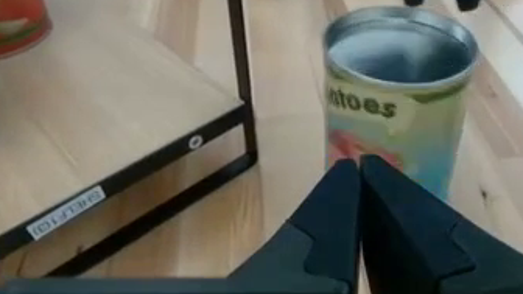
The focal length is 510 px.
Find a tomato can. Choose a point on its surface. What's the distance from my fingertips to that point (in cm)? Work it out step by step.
Where the fingertips would meet: at (355, 179), depth ~ 11.0 cm
Tomato can: at (399, 49), depth ~ 22.7 cm
Ahead = object depth - fingertip depth = 22.7 - 11.0 = 11.7 cm
Right of the fingertips ~ 3.1 cm
Down from the fingertips ~ -3.8 cm
Straight-line distance = sqrt(ahead**2 + right**2 + down**2) = sqrt(11.7**2 + 3.1**2 + (-3.8)**2) = 12.7 cm
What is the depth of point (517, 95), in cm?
34.9
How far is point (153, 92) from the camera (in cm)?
28.0
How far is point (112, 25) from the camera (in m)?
0.340
